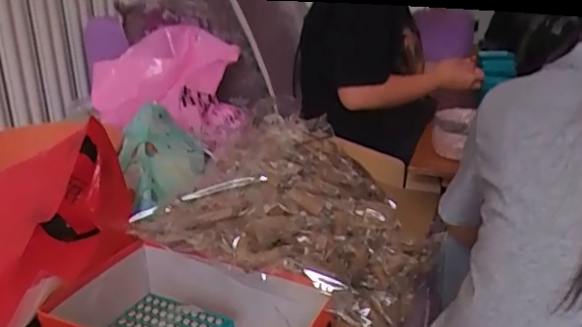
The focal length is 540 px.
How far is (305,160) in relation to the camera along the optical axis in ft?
3.13

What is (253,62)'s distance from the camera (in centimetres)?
141.8

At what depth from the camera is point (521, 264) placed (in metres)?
0.49

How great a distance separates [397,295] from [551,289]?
31.9 centimetres

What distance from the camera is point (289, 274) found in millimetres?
670

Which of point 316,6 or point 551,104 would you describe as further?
point 316,6

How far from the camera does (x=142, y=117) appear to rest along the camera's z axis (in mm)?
937

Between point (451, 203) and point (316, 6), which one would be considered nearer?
point (451, 203)

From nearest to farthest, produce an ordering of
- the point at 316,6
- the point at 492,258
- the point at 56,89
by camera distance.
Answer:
1. the point at 492,258
2. the point at 56,89
3. the point at 316,6

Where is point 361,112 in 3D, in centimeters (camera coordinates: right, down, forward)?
(15.8, -11.5, 121.6)

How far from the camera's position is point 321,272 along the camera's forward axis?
64.9 cm

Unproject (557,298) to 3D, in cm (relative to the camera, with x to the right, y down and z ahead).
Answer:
(22.4, 11.4, 45.7)

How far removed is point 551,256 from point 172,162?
0.65 m

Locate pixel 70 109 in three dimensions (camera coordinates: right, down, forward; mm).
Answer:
(-583, -144, 1441)

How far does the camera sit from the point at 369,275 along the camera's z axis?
0.77m

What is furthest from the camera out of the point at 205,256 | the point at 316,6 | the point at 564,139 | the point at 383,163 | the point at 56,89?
the point at 316,6

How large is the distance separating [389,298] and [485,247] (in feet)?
0.74

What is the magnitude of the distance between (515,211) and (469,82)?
74.6 cm

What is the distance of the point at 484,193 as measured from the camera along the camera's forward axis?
587 millimetres

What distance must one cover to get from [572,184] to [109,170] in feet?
1.92

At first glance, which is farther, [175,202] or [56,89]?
[56,89]

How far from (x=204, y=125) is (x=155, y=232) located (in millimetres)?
409

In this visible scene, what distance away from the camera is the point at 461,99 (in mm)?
1085
